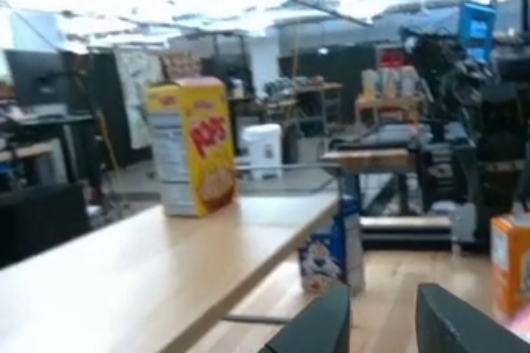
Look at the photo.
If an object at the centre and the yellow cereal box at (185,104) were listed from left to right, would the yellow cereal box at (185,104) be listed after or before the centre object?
Before.
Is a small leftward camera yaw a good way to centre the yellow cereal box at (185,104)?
Yes.
